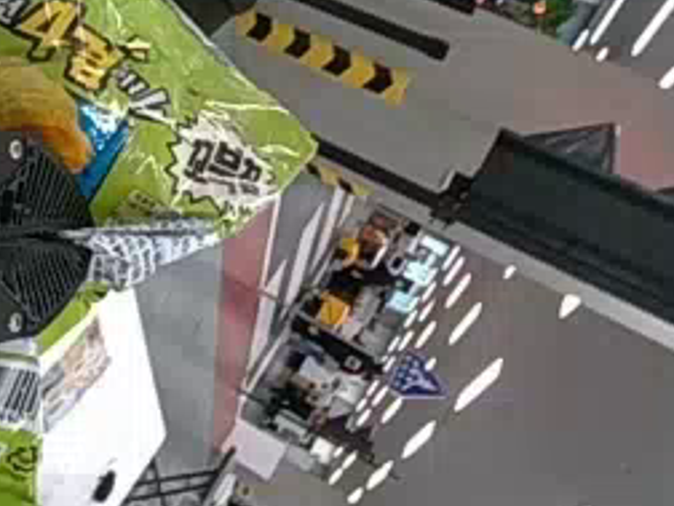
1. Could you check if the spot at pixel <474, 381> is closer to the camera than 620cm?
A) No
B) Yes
A
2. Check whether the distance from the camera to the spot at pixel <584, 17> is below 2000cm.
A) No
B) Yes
B
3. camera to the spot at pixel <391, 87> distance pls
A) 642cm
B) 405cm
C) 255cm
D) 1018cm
C
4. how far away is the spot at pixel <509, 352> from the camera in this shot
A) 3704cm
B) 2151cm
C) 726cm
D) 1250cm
C
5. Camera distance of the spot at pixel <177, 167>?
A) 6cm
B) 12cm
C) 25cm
C
